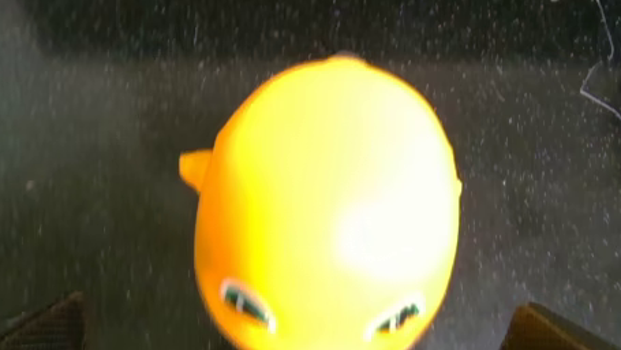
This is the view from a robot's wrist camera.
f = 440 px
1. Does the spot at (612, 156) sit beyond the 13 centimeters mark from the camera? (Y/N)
Y
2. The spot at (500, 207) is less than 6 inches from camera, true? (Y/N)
N
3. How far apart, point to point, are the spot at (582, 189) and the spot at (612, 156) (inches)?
approx 1.0 inches
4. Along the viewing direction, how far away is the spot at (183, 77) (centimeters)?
It's roughly 24.4 centimeters from the lens.
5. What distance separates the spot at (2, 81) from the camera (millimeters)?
Roughly 242 millimeters from the viewpoint.
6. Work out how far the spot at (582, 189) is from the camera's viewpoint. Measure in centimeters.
Maybe 22.5 centimeters.
